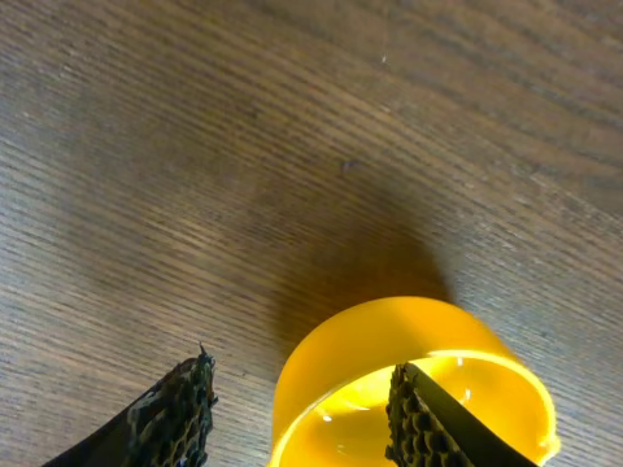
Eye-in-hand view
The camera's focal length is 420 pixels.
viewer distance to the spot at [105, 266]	107mm
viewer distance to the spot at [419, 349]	86mm
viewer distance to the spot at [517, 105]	108mm
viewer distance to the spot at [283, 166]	105mm
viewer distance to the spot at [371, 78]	102mm
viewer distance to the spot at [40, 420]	116mm
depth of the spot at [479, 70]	105mm
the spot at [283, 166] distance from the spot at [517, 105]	62mm
